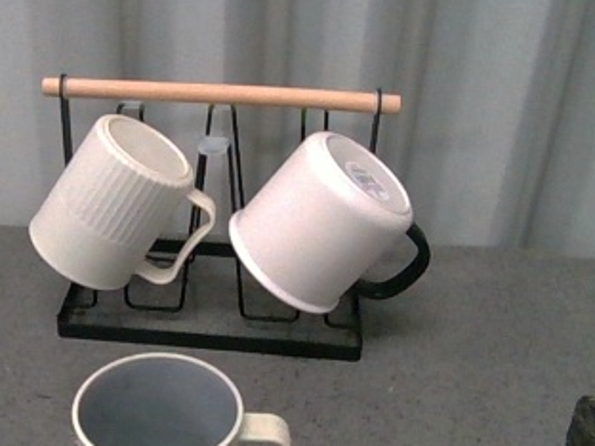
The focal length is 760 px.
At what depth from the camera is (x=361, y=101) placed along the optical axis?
1.723ft

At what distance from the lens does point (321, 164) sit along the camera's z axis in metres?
0.476

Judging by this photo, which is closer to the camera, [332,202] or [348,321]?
[332,202]

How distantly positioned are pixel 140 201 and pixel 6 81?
0.227 meters

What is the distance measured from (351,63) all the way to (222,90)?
0.161 m

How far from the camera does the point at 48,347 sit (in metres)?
0.536

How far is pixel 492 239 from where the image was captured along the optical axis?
73.2 centimetres

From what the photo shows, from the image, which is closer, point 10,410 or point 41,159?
point 10,410

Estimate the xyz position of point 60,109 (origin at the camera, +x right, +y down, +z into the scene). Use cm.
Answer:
(-17.6, -8.4, 54.7)

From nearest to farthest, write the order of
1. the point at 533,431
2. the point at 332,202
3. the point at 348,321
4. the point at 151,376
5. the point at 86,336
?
the point at 151,376
the point at 332,202
the point at 533,431
the point at 86,336
the point at 348,321

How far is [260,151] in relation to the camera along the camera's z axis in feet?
2.059

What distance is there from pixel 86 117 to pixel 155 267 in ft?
0.416

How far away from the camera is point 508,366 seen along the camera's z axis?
0.570 metres

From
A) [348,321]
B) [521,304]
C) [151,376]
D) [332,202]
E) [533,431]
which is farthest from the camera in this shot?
[521,304]

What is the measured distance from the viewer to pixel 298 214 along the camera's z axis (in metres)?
0.481

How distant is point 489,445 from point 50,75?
0.433m

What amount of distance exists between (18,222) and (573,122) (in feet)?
1.674

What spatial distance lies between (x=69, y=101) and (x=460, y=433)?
356mm

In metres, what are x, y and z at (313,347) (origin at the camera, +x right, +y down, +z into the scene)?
(0.010, 0.090, 0.553)

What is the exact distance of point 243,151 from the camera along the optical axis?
609 millimetres

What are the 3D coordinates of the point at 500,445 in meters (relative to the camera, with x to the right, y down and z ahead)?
(0.126, 0.140, 0.498)

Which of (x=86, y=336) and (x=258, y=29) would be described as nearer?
(x=86, y=336)

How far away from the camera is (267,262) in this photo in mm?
493
